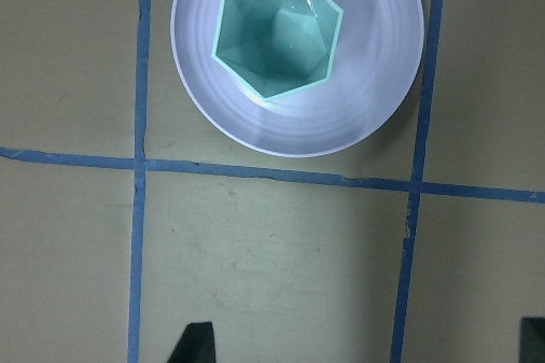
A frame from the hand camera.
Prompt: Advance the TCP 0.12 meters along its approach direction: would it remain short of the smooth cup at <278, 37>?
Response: Yep

